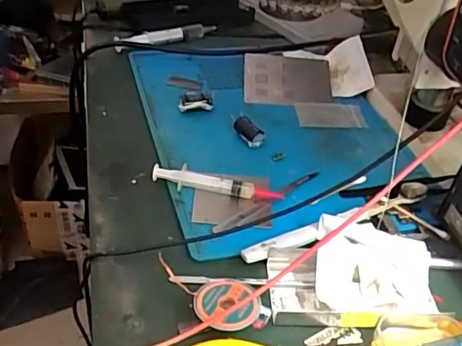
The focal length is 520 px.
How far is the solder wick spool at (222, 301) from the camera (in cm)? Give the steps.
Opposite edges: (193, 305), (260, 305)
True span ~ 4.7 cm
Span in the image = 260 - 193 = 67 px
Distance = focal length * true span / span in the image = 520 * 4.7 / 67 = 36.5 cm
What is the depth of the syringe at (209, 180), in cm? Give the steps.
Opposite edges: (152, 171), (282, 198)
True span ~ 11.8 cm
Span in the image = sqrt((282 - 152)**2 + (198 - 171)**2) = 133 px
Distance = focal length * true span / span in the image = 520 * 11.8 / 133 = 46.1 cm
